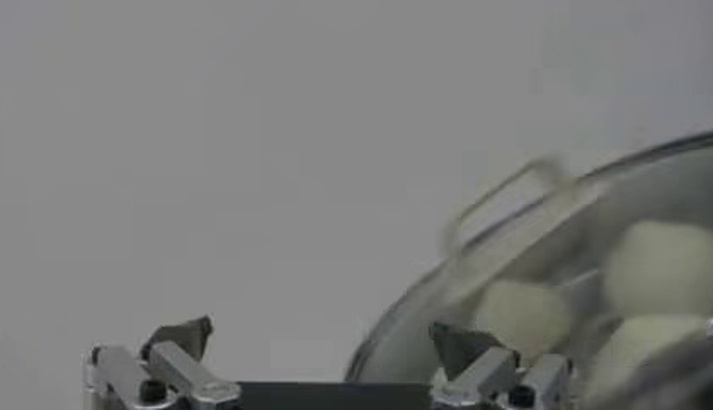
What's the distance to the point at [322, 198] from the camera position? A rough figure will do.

647 mm

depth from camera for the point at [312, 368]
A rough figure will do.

644 mm

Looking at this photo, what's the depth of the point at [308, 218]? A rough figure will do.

644 mm

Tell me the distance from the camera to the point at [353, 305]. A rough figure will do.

654 mm

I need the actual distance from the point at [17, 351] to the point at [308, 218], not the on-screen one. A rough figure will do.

352 mm

